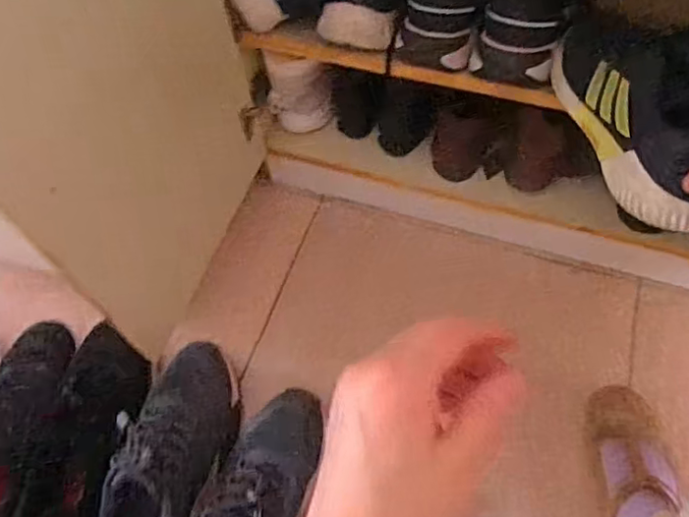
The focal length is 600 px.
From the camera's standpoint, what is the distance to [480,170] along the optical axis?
886 mm

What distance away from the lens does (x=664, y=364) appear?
2.710 ft

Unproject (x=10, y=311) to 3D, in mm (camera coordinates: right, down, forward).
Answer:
(-534, 81, 986)

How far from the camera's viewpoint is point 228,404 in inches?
32.27

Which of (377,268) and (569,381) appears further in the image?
(377,268)

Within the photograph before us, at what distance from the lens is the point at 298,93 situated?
2.869 feet

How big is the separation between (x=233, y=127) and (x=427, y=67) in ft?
0.929

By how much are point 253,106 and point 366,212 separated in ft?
0.886

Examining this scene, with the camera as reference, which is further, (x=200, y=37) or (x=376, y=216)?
(x=376, y=216)

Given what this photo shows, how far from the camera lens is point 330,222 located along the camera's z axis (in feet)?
3.285

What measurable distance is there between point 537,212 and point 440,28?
34.0 centimetres

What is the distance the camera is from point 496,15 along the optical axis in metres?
0.645

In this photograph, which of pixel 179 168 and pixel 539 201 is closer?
pixel 179 168

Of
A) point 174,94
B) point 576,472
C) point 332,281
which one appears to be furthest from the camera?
point 332,281

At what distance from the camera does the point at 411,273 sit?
3.102 feet

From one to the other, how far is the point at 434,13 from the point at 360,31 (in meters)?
0.096

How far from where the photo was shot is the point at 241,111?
0.827 m

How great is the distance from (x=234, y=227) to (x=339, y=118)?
24.6 cm

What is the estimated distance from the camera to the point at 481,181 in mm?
895

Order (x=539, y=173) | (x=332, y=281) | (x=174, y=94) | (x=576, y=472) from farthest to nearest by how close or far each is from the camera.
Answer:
(x=332, y=281)
(x=539, y=173)
(x=576, y=472)
(x=174, y=94)

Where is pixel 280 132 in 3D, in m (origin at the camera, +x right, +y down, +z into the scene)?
(-0.101, -0.204, 0.950)

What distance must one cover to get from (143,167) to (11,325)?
48.8 cm

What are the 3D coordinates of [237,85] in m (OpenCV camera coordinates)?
(-0.144, -0.236, 0.798)
